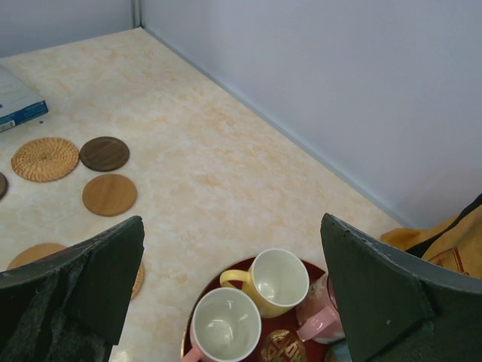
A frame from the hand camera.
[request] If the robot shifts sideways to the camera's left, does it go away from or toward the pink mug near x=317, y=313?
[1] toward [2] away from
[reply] 2
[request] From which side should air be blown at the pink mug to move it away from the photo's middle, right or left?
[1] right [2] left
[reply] 2
